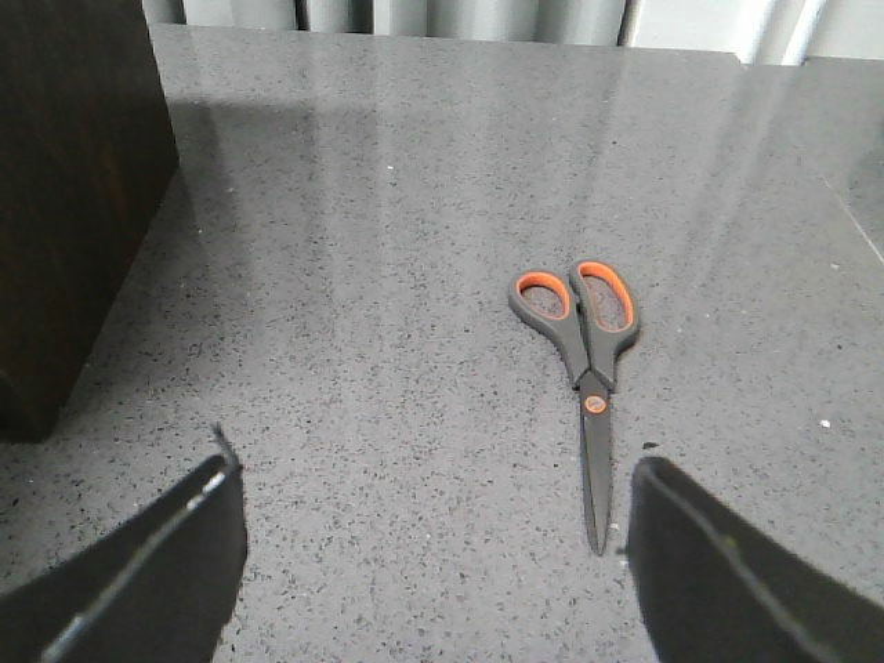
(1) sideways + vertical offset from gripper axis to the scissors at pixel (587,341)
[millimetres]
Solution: right by 83 mm, down by 77 mm
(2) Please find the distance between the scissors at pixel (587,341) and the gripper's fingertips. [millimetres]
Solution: about 279 mm
